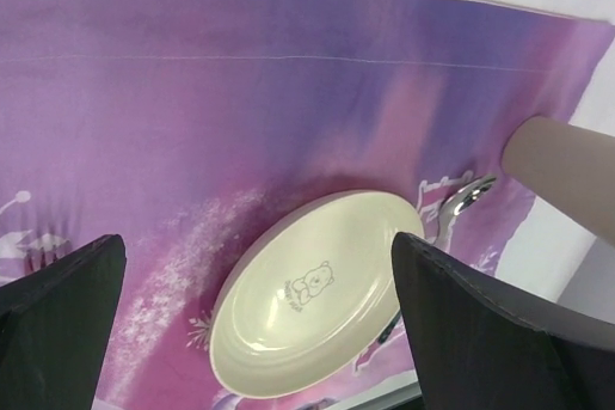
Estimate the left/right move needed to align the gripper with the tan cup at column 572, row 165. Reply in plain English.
25.7cm to the right to line up with the tan cup at column 572, row 165.

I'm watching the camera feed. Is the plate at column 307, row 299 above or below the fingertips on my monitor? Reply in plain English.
The plate at column 307, row 299 appears below the fingertips in the frame.

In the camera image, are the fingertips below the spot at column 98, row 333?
No.

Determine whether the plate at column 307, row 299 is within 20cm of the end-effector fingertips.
no

